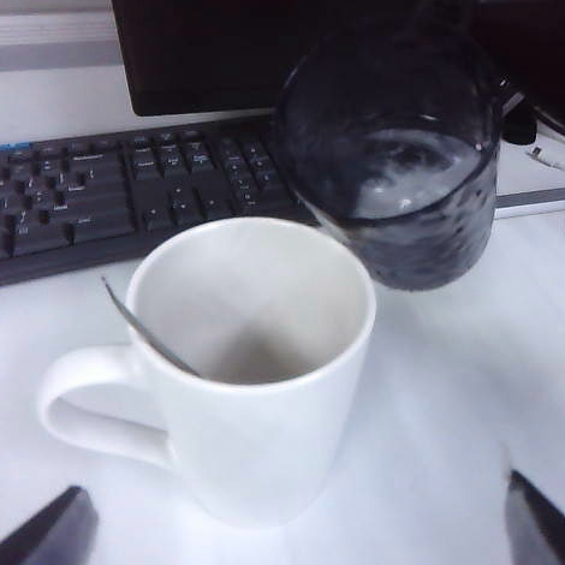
**Camera view: the white cup at pixel 247,360 left or right of the gripper?**
To bring the tool in line with the white cup at pixel 247,360, nudge it left.

**Along the gripper's pointing direction, how far is the fingertip plane from the white cup at pixel 247,360 (centimeters)?**
In the gripper's forward direction, the gap from the tips to the white cup at pixel 247,360 measures 14.7 centimetres.

